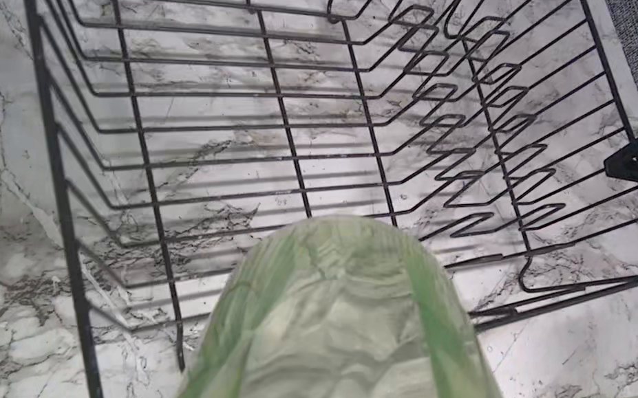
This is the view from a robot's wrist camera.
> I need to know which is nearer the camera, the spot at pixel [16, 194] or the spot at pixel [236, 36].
The spot at pixel [16, 194]
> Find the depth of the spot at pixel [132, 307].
~30.4 cm
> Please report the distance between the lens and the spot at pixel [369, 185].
~42.1 cm
